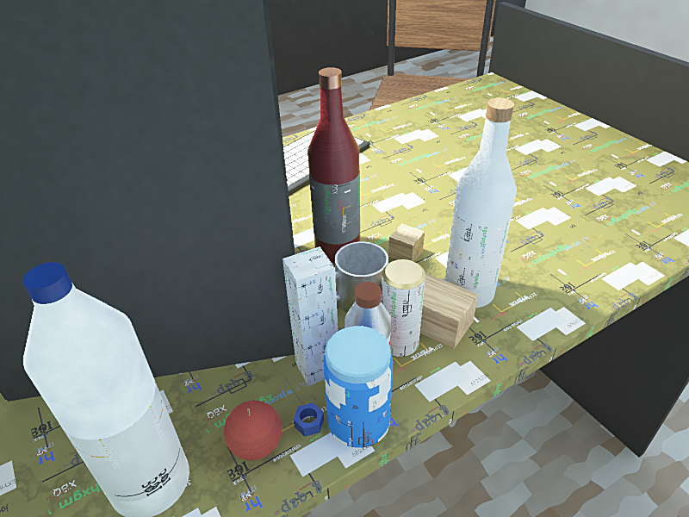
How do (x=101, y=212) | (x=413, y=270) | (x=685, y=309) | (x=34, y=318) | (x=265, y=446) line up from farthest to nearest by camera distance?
(x=685, y=309) → (x=413, y=270) → (x=265, y=446) → (x=101, y=212) → (x=34, y=318)

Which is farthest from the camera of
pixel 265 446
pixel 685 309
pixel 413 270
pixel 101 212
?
pixel 685 309

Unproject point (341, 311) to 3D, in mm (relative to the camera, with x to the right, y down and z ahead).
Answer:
(-4, 78, 808)

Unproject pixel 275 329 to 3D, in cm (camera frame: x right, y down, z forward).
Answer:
(-9.0, 9.2, 71.0)

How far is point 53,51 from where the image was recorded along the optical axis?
451mm

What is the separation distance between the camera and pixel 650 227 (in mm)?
941

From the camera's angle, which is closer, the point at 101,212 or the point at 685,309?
the point at 101,212

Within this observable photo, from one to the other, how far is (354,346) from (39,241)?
1.121ft

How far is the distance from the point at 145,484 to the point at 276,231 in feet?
0.95

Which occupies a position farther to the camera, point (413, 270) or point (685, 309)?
point (685, 309)

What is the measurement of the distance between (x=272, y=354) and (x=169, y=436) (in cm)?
20.7

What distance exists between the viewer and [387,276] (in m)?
0.67

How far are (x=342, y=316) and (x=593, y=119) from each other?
0.82 metres

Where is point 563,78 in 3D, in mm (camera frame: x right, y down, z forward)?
(508, -416, 1274)

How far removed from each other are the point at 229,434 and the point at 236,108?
1.139ft

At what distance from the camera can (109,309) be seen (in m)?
0.47

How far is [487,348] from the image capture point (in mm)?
749

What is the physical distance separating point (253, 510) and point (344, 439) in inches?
4.83

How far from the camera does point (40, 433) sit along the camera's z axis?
66.6 cm

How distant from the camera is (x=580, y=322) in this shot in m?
0.78

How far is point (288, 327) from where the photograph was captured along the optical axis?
0.71 metres

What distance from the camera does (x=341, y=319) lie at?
2.614 feet
